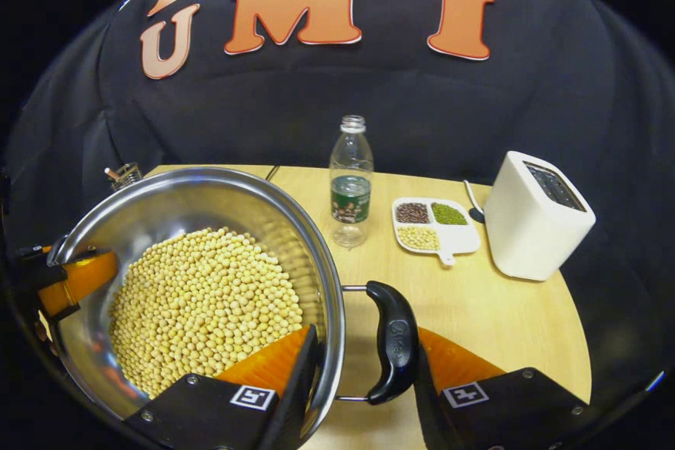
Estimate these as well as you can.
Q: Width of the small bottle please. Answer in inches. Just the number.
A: 2.1
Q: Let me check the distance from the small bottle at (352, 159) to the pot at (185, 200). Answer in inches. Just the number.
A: 7.9
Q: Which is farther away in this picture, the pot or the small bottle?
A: small bottle
